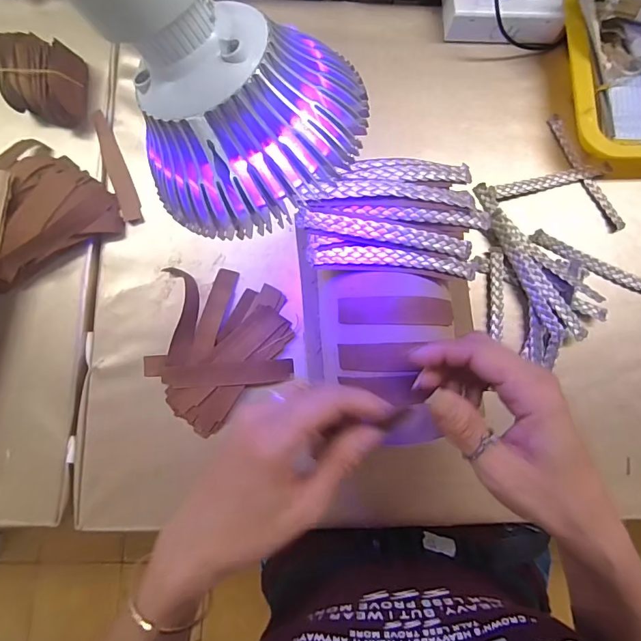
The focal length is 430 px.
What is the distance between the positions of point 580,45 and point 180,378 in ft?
1.623

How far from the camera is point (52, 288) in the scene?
429mm

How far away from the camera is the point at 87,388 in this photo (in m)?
0.420

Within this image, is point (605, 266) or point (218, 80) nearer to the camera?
point (218, 80)

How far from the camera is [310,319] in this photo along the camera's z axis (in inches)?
15.90

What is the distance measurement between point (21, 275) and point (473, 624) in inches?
17.66

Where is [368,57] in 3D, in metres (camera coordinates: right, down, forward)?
(0.050, -0.275, 0.412)

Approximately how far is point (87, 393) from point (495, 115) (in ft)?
1.591

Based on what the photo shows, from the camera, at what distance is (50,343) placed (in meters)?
0.429

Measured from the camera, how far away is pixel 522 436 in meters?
0.225

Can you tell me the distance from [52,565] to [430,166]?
1.214 m

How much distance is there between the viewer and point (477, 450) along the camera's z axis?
221 millimetres

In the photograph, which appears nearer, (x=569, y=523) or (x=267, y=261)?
(x=569, y=523)

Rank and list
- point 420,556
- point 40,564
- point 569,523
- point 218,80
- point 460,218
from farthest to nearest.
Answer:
point 40,564, point 420,556, point 460,218, point 569,523, point 218,80

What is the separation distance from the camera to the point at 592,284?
0.398 m

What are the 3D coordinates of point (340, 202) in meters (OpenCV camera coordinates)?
(0.015, -0.085, 0.294)

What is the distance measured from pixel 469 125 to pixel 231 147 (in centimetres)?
35.7

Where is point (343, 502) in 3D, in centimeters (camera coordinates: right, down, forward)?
(2.2, 15.2, 38.6)

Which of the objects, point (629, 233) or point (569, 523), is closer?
point (569, 523)

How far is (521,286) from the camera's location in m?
0.396

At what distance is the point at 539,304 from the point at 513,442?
20.7 cm

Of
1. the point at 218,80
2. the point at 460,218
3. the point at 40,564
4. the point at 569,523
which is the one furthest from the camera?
the point at 40,564

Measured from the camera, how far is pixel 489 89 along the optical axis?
1.361 feet
